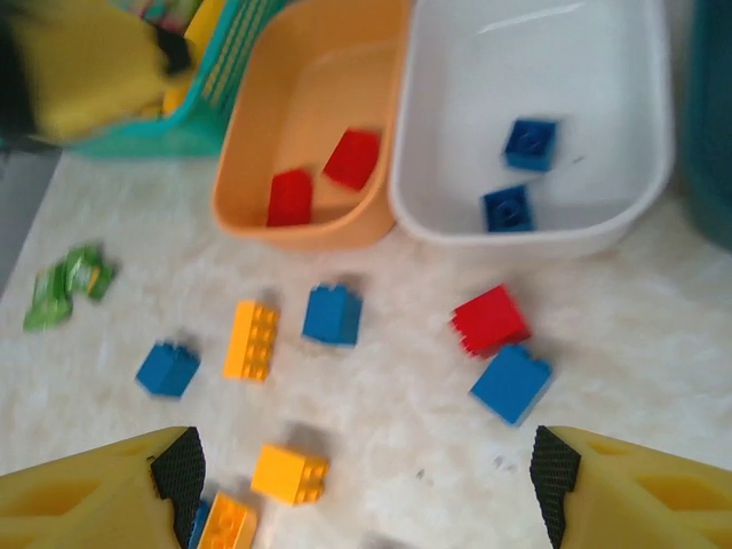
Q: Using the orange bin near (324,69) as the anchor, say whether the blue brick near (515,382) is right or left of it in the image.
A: right
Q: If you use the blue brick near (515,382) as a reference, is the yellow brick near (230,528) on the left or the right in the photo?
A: left
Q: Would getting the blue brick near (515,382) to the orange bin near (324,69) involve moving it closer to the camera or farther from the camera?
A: farther
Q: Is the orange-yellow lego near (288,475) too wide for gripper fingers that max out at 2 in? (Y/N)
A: N
